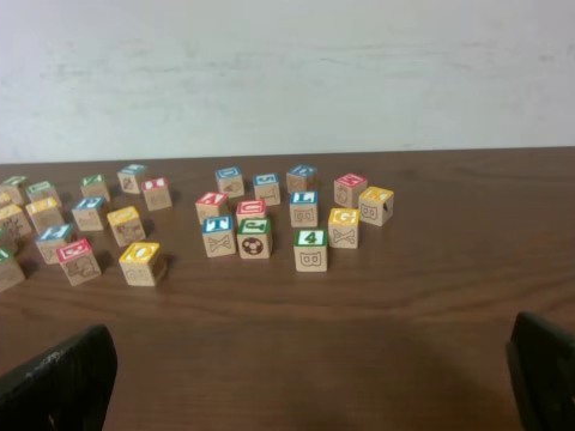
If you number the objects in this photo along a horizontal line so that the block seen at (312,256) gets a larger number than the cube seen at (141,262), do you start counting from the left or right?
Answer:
left
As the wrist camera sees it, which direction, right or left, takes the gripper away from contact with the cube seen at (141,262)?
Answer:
right
